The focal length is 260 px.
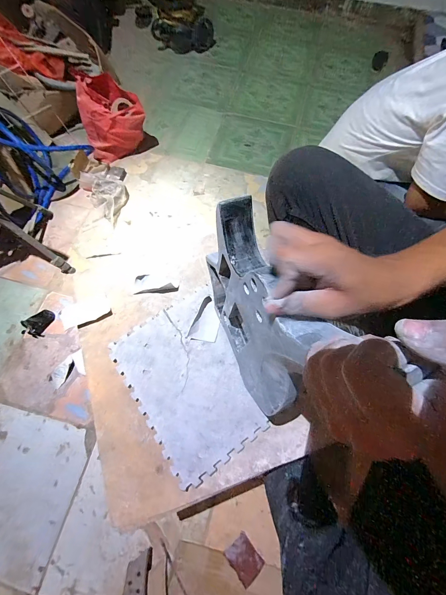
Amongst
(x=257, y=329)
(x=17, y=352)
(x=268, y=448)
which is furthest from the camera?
(x=17, y=352)

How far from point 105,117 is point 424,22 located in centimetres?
189.2

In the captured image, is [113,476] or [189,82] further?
[189,82]

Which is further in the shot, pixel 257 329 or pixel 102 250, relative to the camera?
pixel 102 250

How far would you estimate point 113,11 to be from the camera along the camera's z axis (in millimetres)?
1597

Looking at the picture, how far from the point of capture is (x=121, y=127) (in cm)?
109.6

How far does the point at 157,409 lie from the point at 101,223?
89.9 centimetres

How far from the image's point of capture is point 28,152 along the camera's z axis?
3.137 feet

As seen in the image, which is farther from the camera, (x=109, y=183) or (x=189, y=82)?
(x=189, y=82)

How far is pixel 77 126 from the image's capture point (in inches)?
48.16

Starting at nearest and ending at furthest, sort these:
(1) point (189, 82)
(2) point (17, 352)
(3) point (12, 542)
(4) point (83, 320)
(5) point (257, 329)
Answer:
1. (5) point (257, 329)
2. (4) point (83, 320)
3. (3) point (12, 542)
4. (2) point (17, 352)
5. (1) point (189, 82)

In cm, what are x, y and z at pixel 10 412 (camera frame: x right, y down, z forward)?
(-68.7, 37.0, 87.5)

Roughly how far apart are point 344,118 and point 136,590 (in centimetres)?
140.5

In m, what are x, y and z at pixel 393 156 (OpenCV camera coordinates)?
(0.483, -0.400, 0.711)

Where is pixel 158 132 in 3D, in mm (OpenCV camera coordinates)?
(-332, -858, 1323)

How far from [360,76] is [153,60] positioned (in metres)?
1.259

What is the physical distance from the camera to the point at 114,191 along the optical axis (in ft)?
3.591

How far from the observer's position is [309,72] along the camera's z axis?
1481mm

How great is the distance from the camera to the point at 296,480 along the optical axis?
0.483 meters

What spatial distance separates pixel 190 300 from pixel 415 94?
29.13 inches

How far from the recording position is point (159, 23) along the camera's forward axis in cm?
142.3

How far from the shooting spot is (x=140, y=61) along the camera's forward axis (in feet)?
4.869

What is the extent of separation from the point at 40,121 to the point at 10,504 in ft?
4.740
